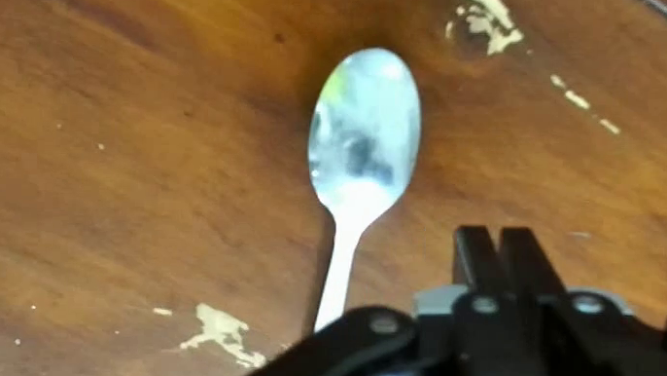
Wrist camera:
How far does the camera sit from the metallic spoon @ (x=365, y=130)?
[A] 0.121m [B] 0.196m
B
Depth to the point at (x=394, y=52), please.
[A] 0.200m [B] 0.381m
A
Which is the more distant of the point at (x=426, y=345) and the point at (x=427, y=231)?
[A] the point at (x=427, y=231) [B] the point at (x=426, y=345)
A
How far does the camera sit from the point at (x=507, y=372)?
[A] 0.099m [B] 0.046m
A
Which has more distance from the camera: the point at (x=9, y=144) or the point at (x=493, y=288)?
[A] the point at (x=493, y=288) [B] the point at (x=9, y=144)
B
